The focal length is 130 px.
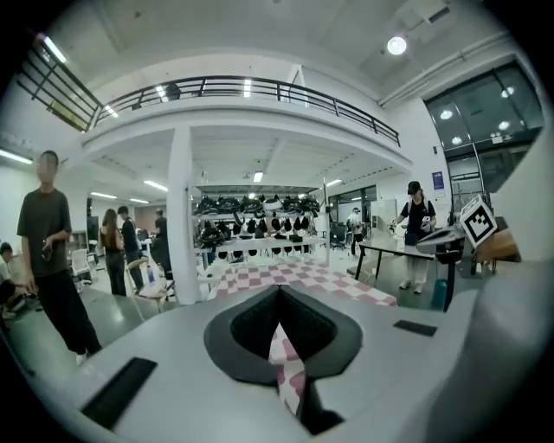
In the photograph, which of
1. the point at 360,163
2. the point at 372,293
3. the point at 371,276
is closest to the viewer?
the point at 372,293

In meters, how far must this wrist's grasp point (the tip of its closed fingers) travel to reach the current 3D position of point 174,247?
1.75

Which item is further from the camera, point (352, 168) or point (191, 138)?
point (352, 168)

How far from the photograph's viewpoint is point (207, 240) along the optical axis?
154.7 centimetres

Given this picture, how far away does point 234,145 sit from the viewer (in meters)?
2.41

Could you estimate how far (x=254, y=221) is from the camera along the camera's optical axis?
224.5 cm

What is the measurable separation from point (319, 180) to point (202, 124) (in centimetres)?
450.9

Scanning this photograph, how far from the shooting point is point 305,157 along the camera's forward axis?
10.294 feet

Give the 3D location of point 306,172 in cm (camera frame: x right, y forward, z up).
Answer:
(93.6, 417.5, 157.4)

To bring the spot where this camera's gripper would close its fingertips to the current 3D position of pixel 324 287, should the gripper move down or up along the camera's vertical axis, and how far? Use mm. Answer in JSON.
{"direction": "down", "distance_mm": 276}

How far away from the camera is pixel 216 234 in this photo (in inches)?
66.61

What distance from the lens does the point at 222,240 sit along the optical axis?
5.782 feet

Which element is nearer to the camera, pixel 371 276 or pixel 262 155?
pixel 371 276

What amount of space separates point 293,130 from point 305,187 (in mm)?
889

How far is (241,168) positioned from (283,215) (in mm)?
2517

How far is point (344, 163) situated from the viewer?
3.42m

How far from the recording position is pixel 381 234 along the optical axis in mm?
3608

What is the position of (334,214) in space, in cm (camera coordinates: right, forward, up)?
(271.1, 608.1, 27.1)

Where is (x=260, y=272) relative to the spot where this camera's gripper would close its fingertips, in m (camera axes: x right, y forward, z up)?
(-0.121, 0.683, -0.286)

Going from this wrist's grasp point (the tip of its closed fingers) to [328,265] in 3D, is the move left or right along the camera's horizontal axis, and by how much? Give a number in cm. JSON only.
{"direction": "right", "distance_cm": 79.4}

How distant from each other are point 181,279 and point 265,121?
2381 millimetres

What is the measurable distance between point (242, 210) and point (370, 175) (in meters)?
4.83

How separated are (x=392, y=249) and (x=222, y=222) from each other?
2381 millimetres

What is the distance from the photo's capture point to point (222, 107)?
54.88 inches

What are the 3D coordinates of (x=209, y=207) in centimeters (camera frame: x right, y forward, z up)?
(-89.4, 158.4, 16.3)

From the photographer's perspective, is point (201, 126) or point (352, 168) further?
point (352, 168)

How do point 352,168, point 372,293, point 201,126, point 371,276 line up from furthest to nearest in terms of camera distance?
point 352,168
point 371,276
point 201,126
point 372,293
